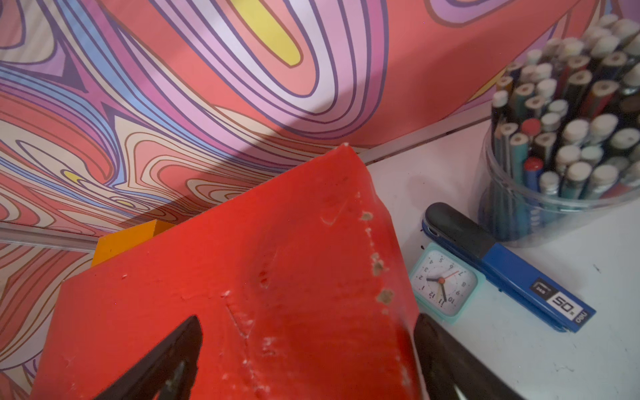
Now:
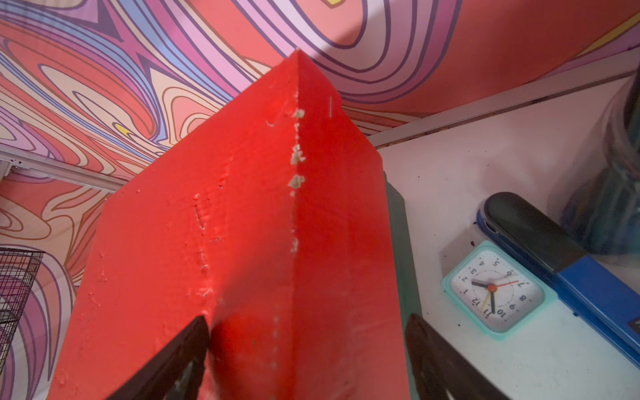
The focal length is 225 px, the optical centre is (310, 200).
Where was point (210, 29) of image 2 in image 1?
[182, 83]
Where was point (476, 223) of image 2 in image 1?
[422, 230]
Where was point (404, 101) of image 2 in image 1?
[354, 136]
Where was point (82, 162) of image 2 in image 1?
[11, 216]
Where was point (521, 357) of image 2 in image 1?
[471, 334]
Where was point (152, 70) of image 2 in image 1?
[117, 117]
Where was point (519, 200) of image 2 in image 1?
[449, 207]
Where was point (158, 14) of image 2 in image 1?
[130, 70]
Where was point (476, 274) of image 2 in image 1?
[428, 271]
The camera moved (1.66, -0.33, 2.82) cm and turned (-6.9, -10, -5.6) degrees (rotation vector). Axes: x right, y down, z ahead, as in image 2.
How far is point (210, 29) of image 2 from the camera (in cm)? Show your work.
Match in image 1: (182, 83)
Lens distortion: small, but non-square pixels can throw off triangulation
Depth by eye ~ 24.0 cm
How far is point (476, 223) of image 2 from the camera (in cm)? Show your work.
Match in image 1: (422, 230)
Lens distortion: small
Without the rotation = (422, 230) rotated by (6.9, 10, 5.6) degrees = (472, 218)
Disparity in y = 218 - 223 = -5 px, too small to triangulate
Depth by eye ~ 24.1 cm
